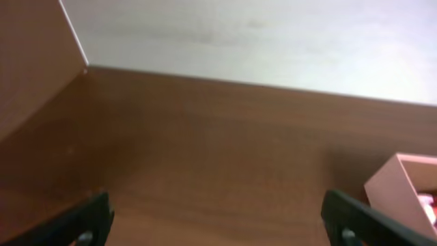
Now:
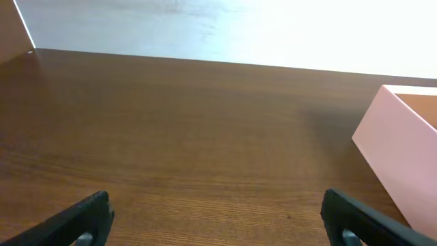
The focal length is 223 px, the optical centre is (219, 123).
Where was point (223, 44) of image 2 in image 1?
[254, 68]
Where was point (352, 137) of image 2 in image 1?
[364, 185]
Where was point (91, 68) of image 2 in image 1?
[136, 91]
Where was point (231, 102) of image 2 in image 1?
[258, 136]
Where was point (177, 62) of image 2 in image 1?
[211, 83]
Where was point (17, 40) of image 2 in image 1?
[75, 62]
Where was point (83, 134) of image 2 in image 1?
[137, 168]
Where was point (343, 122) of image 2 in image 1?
[360, 165]
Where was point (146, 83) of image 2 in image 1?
[183, 110]
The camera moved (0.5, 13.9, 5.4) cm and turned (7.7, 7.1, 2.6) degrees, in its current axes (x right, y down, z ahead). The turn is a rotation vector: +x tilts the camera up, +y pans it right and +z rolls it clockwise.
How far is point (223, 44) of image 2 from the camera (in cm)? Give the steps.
Same point in image 1: (254, 68)
Lens distortion: small
With the camera's turn undone = (254, 68) rotated by (-7.7, -7.1, -2.6) degrees = (224, 99)
Disparity in y = 99 - 44 = 55 px
Pixels from centre = 99 - 123 = -24 px
Depth = (focal length · move down - pixels from centre · move ahead) / disparity = (223 · 13.9 - (-24) · 5.4) / 55 = (3099.7 - (-129.6)) / 55 = 3229.3 / 55 = 58.7 cm
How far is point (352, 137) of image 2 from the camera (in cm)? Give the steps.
Same point in image 1: (364, 185)
Lens distortion: small
With the camera's turn undone = (364, 185) rotated by (-7.7, -7.1, -2.6) degrees = (336, 207)
Disparity in y = 207 - 137 = 70 px
Pixels from centre = 207 - 123 = 84 px
Depth = (focal length · move down - pixels from centre · move ahead) / disparity = (223 · 13.9 - 84 · 5.4) / 70 = (3099.7 - 453.6) / 70 = 2646.1 / 70 = 37.8 cm
